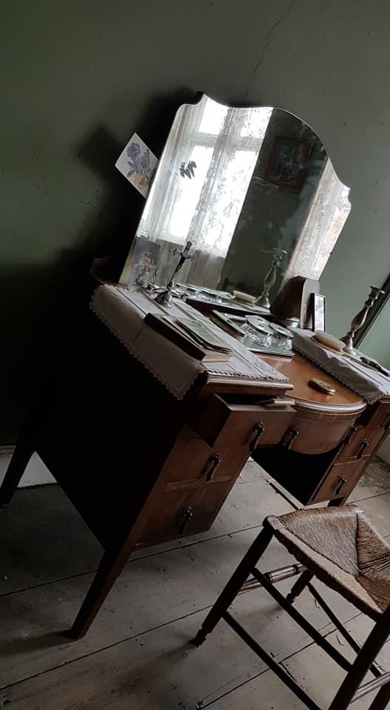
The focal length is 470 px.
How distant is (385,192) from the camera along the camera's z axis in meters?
2.36

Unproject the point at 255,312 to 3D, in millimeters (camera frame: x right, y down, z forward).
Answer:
(244, -172, 1900)

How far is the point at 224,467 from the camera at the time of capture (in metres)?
1.26

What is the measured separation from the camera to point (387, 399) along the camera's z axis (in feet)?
5.45

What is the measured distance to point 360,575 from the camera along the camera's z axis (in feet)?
4.19

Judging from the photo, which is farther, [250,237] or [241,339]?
[250,237]

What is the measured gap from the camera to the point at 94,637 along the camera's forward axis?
51.3 inches

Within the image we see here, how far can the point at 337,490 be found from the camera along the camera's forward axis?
1.82m

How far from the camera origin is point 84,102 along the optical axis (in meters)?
1.31

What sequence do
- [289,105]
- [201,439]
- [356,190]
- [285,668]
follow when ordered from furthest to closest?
[356,190] > [289,105] > [285,668] > [201,439]

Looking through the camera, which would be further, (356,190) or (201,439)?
(356,190)

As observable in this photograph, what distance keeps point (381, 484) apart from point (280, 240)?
1858 millimetres

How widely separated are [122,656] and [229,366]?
0.86 meters

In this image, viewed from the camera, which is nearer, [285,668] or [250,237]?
[285,668]

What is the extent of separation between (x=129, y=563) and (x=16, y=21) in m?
1.60

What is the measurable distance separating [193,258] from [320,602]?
1.17 meters

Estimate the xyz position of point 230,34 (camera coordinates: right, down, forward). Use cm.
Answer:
(11, -101, 148)

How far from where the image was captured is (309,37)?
5.52 ft

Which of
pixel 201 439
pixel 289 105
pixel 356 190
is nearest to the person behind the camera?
pixel 201 439

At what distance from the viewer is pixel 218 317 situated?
1568 millimetres

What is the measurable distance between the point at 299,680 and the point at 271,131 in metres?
1.82

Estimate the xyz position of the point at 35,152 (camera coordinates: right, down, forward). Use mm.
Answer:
(-439, -557, 1292)

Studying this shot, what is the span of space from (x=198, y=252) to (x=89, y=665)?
1.29 meters
